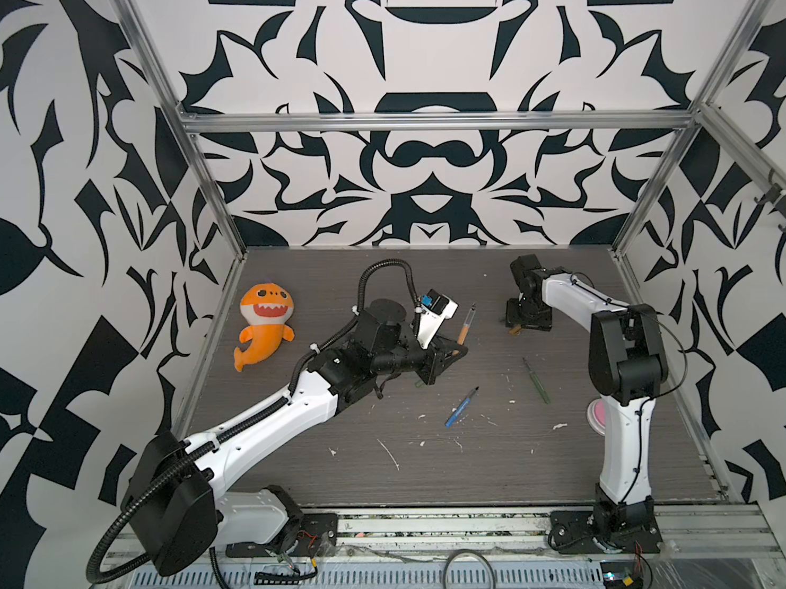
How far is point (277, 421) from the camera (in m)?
0.482
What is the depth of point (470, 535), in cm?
76.2
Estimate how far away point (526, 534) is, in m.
0.763
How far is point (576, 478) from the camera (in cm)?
82.8
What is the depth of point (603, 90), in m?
0.926
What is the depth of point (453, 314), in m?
0.668
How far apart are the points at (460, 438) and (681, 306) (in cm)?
65.2
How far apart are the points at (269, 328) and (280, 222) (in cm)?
38.5
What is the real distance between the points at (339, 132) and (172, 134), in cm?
39.9
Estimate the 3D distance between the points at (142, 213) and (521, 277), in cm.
82.6
